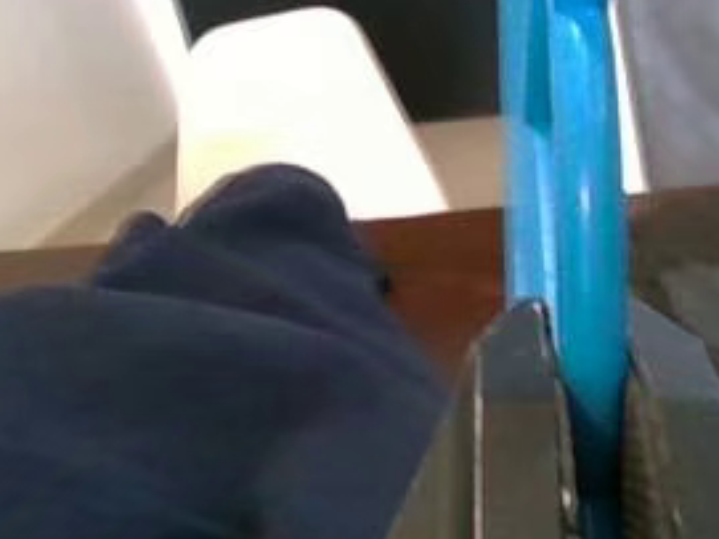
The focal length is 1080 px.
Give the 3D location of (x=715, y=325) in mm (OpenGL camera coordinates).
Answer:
(166, -26, -484)

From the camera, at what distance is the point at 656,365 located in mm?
85

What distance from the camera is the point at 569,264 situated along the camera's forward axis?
0.278 ft

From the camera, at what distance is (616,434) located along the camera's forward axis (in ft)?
0.28

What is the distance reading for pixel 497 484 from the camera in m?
0.08

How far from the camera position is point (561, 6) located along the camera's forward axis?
0.285 ft

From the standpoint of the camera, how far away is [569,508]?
7.4 cm

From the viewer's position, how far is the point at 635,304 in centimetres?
9.4

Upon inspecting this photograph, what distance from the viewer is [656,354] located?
86 mm

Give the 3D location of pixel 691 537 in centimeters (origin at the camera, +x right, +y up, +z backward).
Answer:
(2.2, -1.8, -7.0)
